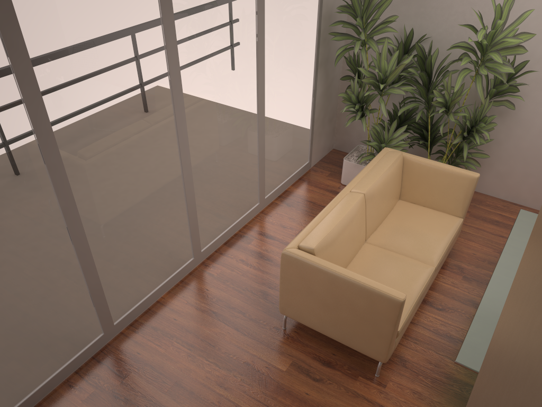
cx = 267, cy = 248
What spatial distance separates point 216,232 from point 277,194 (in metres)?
1.03

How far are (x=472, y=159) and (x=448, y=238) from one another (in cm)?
134

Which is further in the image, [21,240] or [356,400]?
[356,400]

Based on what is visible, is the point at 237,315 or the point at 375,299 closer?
the point at 375,299

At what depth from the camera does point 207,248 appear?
4.24 metres

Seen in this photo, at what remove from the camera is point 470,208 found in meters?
4.92

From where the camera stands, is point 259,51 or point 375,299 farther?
point 259,51

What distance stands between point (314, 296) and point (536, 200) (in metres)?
3.08

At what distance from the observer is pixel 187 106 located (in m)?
3.34

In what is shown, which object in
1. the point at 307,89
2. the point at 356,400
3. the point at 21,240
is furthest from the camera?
the point at 307,89

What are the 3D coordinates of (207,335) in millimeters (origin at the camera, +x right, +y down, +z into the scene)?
(-462, 669, 3604)

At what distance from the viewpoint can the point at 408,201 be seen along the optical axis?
432 cm

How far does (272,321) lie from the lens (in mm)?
3713

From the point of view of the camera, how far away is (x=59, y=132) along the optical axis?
2546 millimetres

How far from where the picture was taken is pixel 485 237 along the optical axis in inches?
179

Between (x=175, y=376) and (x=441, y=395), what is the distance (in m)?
1.85

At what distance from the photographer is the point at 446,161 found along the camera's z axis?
4.67 metres

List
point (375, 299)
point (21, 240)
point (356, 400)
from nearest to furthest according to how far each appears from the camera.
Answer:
point (21, 240)
point (375, 299)
point (356, 400)

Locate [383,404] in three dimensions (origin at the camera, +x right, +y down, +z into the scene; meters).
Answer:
(0.78, 1.05, 3.16)

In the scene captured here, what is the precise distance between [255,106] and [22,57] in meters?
2.15

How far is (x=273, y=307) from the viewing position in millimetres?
3835

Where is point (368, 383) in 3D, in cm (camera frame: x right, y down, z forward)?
(71, 95, 328)

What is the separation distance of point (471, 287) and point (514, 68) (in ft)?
6.38
